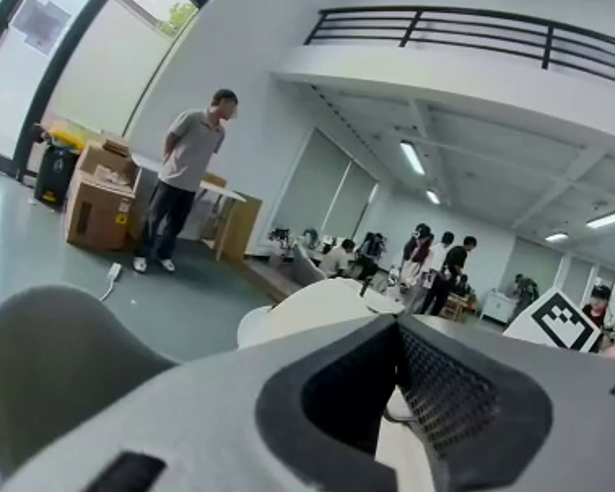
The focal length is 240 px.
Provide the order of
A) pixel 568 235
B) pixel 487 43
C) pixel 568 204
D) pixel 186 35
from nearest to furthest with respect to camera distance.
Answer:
pixel 487 43
pixel 186 35
pixel 568 204
pixel 568 235

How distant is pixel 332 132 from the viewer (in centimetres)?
414.8

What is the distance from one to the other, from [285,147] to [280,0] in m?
2.029

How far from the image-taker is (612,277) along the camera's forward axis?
2557 millimetres

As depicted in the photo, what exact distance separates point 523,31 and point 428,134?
5.335ft

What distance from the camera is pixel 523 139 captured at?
1732mm

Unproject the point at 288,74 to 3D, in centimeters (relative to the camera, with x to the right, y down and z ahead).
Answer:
(-35.9, -209.3, 270.4)

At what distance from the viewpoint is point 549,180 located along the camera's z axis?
2117mm

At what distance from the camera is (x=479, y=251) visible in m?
3.934

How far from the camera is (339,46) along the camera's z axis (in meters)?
2.252

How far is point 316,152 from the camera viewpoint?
4.213 metres

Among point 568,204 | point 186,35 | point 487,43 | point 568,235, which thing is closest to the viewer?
point 487,43

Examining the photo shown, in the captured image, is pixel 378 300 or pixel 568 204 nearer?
pixel 378 300

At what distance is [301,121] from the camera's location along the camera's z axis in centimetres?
357.9

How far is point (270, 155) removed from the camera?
11.483 feet

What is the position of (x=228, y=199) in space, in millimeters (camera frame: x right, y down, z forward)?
(-977, -539, 3093)

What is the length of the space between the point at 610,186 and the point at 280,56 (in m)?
4.582

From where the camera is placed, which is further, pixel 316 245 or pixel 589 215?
pixel 316 245

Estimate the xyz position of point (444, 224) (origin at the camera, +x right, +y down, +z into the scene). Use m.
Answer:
(2.646, -0.366, 4.288)

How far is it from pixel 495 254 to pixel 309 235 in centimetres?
363.2

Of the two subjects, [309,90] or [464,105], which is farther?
[309,90]

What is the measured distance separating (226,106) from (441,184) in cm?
369.0

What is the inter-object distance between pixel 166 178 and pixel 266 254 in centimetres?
266.0
